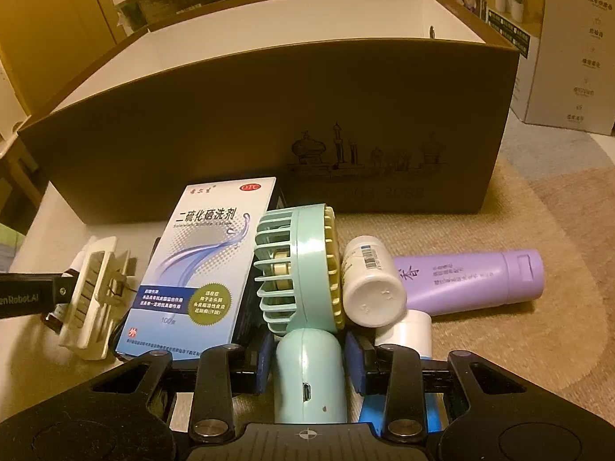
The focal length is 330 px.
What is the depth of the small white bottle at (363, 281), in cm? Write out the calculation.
True size ≈ 2.4 cm
Edge pixels: (342, 282), (400, 280)
Size in pixels = sqrt((400 - 342)^2 + (282 - 280)^2) = 58 px
Depth = focal length * true size / size in pixels = 330 * 2.4 / 58 = 13.7 cm
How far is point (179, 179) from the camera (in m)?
0.208
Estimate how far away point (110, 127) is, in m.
0.172
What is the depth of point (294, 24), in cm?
31.5
